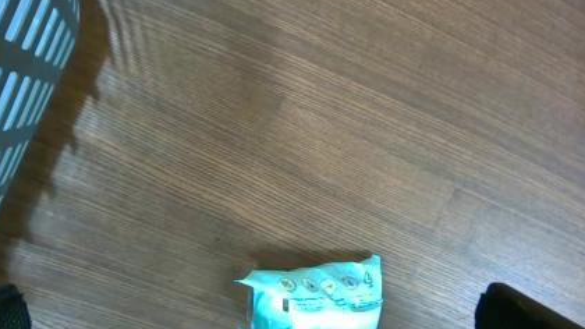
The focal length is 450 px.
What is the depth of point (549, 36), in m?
0.382
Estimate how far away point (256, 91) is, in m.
0.341
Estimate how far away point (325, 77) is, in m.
0.350
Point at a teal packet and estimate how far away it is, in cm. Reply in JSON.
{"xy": [314, 315], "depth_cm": 31.1}
